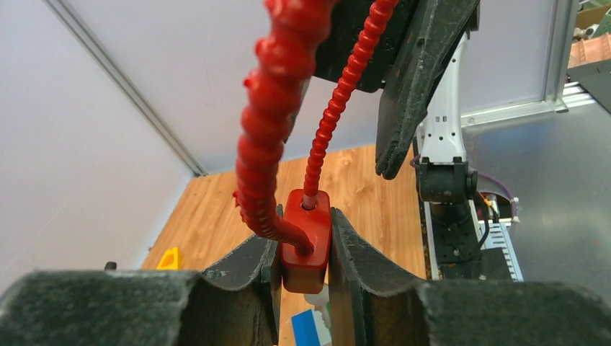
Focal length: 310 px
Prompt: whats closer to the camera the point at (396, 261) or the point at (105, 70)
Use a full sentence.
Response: Comparing the point at (396, 261) with the point at (105, 70), the nearer to the camera is the point at (396, 261).

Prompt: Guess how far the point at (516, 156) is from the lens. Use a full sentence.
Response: The camera sees the point at (516, 156) at a depth of 62.6 centimeters.

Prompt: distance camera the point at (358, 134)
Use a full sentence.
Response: Looking through the camera, the point at (358, 134) is about 86.8 centimeters away.

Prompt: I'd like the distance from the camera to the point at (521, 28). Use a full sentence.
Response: Relative to the camera, the point at (521, 28) sits at a depth of 61.4 centimeters.

